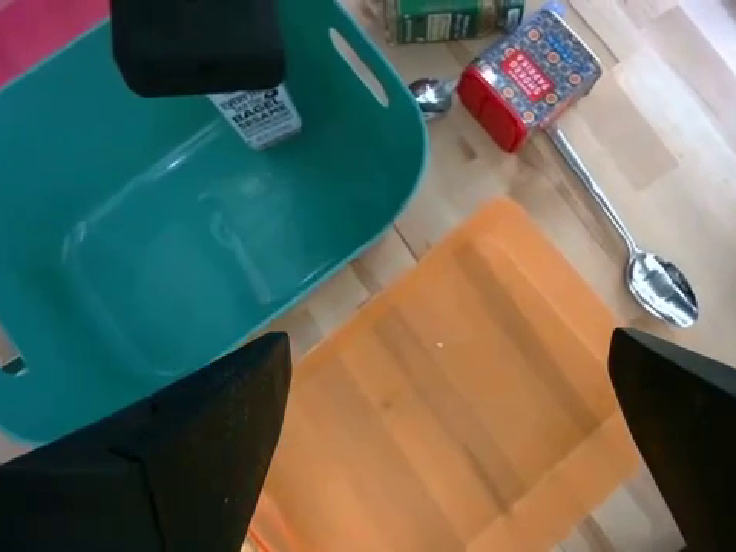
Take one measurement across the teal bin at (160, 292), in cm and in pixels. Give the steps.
Real span ~ 20.6 cm
Edge pixels: (62, 49), (247, 335)
Span in the image = sqrt((247 - 62)**2 + (335 - 49)**2) = 341 px
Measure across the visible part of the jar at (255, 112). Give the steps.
Real span ~ 4.2 cm
Edge pixels: (231, 125), (288, 96)
Span in the image = sqrt((288 - 231)**2 + (125 - 96)**2) = 64 px
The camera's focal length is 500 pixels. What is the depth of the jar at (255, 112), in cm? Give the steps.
Distance = focal length * real span / span in the image = 500 * 4.2 / 64 = 32.8 cm
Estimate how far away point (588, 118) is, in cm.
40.1
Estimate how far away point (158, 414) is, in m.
0.068
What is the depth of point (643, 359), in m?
0.095
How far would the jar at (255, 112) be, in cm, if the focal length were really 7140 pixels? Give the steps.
Distance = focal length * real span / span in the image = 7140 * 4.2 / 64 = 468.6 cm
